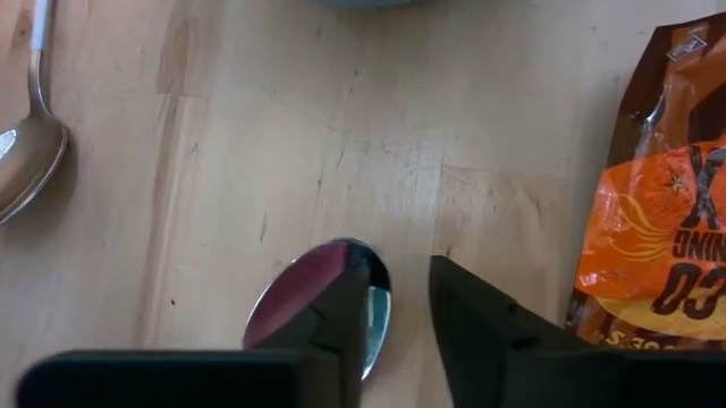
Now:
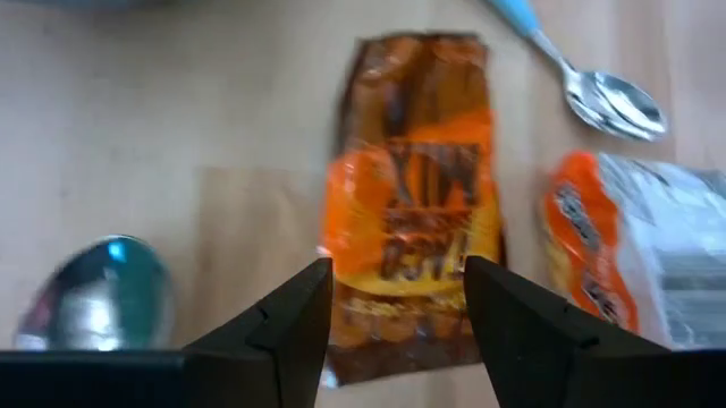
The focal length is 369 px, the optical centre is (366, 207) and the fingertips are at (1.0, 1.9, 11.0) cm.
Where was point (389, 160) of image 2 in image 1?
[691, 169]
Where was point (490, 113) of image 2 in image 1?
out of view
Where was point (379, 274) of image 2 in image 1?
[652, 306]
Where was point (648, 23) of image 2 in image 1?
out of view
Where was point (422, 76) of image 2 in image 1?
out of view
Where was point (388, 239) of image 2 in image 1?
[678, 265]
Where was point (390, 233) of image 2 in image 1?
[682, 257]
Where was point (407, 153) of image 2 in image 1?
[715, 162]
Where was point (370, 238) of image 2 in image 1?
[653, 261]
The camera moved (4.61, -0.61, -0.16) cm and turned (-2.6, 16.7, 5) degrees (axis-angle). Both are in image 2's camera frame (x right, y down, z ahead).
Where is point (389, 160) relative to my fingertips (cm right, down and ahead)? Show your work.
Match in image 1: (691, 169)
Lens distortion: small
With the camera's turn undone = (691, 169) rotated by (2.6, -16.7, -5) degrees = (533, 141)
Disparity in x = 533 - 389 = 144 px
Pixels from centre = 533 - 366 = 167 px
Depth = (focal length * move right - pixels from centre * move ahead) / disparity = (369 * 4.61 - 167 * (-0.16)) / 144 = (1701.09 - (-26.72)) / 144 = 1727.81 / 144 = 12.0 cm
Right of the camera = (x - centre x) * depth / focal length = (389 - 366) * 12.0 / 369 = 0.7 cm
Down from the camera = (y - centre y) * depth / focal length = (160 - 207) * 12.0 / 369 = -1.5 cm
Offset = (right, down, depth) - fingertips = (0.7, -1.5, 12.0) - (1.0, 1.9, 11.0) = (-0.3, -3.4, 1.0) cm
If I closed now, would that point be between the fingertips? no
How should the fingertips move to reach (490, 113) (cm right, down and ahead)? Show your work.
Match in image 1: out of view, so can't triangulate
Estimated depth: about 12.1 cm
Right of the camera = (x - centre x) * depth / focal length = (490 - 366) * 12.1 / 369 = 4.1 cm
Down from the camera = (y - centre y) * depth / focal length = (113 - 207) * 12.1 / 369 = -3.1 cm
Offset = (right, down, depth) - fingertips = (4.1, -3.1, 12.1) - (1.0, 1.9, 11.0) = (3.1, -5.0, 1.1) cm
If I closed now, would that point be between the fingertips? no
